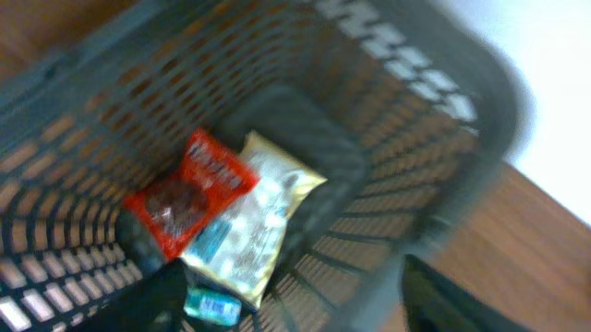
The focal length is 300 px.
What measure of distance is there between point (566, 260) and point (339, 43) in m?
0.56

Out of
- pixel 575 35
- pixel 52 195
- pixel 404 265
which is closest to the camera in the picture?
pixel 404 265

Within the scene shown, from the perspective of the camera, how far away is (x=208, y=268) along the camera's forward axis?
40.2 cm

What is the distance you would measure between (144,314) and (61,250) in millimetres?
313

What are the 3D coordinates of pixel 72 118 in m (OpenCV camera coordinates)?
(-0.189, -0.041, 0.251)

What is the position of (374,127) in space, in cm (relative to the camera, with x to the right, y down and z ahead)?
(11.1, -5.5, 42.6)

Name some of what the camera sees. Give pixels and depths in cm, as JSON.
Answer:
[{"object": "grey basket", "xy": [406, 185], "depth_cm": 34.8}, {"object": "pale foil packet", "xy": [254, 221], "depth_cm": 41.8}, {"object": "red packet", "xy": [189, 195], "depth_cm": 41.3}]

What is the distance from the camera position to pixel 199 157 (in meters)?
0.42

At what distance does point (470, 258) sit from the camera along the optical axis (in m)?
0.51

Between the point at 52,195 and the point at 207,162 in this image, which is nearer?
the point at 52,195

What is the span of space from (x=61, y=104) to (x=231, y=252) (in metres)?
0.26

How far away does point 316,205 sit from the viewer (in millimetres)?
465

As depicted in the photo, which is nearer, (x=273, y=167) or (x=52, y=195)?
(x=52, y=195)

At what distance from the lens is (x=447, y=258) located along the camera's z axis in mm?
501

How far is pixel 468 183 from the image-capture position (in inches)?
9.41

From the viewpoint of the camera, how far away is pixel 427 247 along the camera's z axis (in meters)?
0.22

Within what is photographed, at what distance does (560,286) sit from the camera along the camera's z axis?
1.680 feet

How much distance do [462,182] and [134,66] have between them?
0.29m
